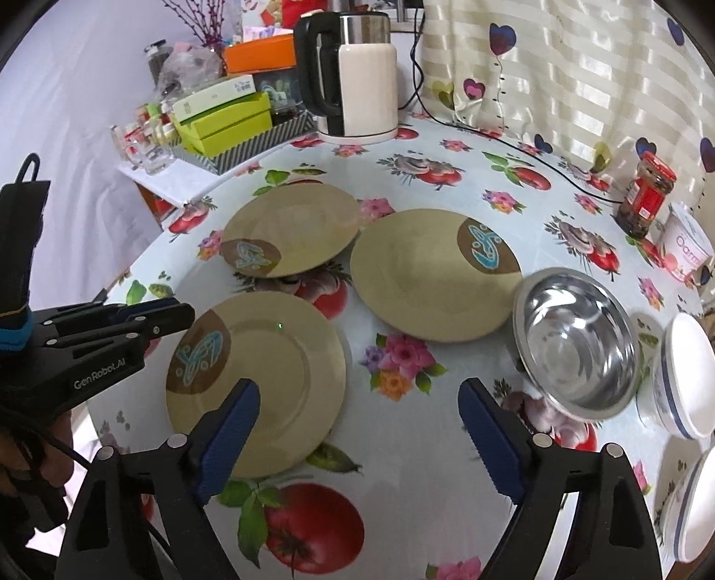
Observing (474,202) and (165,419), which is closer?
(165,419)

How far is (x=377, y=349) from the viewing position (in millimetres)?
209

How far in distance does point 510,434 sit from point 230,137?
1.827ft

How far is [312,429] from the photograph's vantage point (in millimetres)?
165

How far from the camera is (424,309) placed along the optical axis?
0.719 ft

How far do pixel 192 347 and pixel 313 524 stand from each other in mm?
169

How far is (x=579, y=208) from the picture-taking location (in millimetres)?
317

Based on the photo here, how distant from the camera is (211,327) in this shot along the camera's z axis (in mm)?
219

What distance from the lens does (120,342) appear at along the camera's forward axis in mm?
101

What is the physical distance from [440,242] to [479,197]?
118 millimetres

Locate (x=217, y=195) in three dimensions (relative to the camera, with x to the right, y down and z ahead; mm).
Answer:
(-206, -141, 365)

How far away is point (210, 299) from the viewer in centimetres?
25.2

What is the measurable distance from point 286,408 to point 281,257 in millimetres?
142

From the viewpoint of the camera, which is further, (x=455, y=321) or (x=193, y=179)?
(x=193, y=179)

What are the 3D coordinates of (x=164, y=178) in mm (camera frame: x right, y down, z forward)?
(-406, -241, 465)

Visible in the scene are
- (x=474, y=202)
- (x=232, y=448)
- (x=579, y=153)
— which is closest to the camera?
(x=232, y=448)

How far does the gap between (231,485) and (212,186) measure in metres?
0.431

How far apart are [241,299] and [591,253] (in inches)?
15.48

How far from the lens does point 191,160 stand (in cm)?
46.9

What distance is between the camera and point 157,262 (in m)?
0.297

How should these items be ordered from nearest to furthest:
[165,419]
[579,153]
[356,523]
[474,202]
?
[356,523]
[165,419]
[474,202]
[579,153]

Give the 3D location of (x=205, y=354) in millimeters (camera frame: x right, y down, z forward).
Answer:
(-127, 52, 208)

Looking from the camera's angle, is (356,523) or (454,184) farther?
(454,184)
